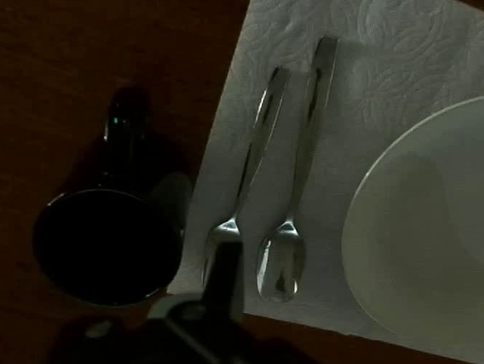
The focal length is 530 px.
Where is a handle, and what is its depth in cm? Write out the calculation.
Location: (127, 111)
Opposite edges: (104, 130), (141, 139)
Size in the image = sqrt((141 - 104)**2 + (139 - 130)**2) = 38 px
Real size ~ 2.0 cm
Depth = focal length * real size / size in the image = 530 * 2.0 / 38 = 27.9 cm
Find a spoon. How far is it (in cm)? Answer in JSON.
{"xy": [282, 256], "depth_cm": 41.3}
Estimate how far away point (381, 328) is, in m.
0.468
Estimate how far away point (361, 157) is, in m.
0.384
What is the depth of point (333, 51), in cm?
35.0
